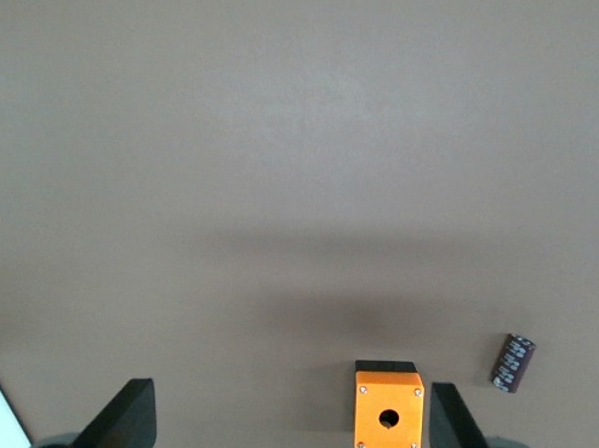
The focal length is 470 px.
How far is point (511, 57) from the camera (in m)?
0.512
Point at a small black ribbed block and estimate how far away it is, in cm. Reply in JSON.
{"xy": [513, 362], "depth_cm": 53.3}
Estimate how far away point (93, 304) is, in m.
0.558
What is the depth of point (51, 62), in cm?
52.2
